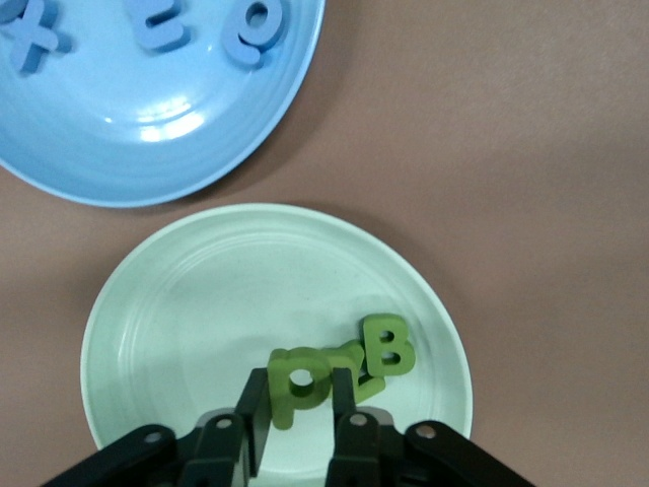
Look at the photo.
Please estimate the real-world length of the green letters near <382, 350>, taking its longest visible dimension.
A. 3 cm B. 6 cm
A
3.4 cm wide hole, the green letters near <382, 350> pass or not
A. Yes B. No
A
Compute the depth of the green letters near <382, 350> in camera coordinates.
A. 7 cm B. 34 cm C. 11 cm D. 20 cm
D
